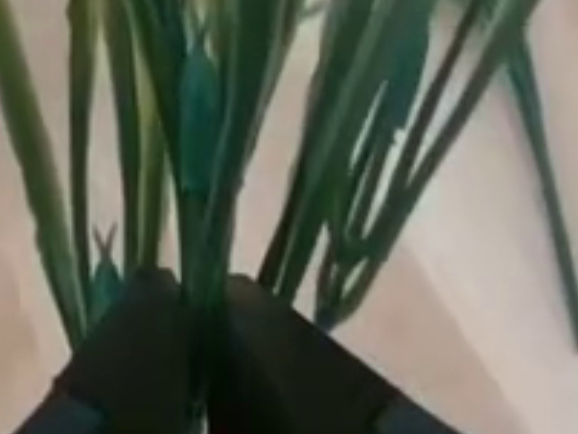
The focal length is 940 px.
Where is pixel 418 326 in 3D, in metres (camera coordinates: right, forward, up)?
(0.043, 0.346, -0.038)

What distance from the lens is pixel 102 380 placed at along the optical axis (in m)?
0.075

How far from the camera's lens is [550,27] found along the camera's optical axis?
38.8cm

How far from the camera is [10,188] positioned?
1.212ft

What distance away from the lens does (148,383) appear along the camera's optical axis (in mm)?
75

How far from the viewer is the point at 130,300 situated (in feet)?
0.313

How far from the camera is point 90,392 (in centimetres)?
7.3

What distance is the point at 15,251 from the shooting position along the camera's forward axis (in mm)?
358

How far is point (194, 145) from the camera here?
0.365 feet

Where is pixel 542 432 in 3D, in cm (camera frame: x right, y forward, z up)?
(8.0, 33.2, -7.0)

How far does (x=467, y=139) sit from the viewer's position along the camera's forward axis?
373mm

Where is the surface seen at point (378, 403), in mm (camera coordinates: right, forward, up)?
(6, 76, -14)
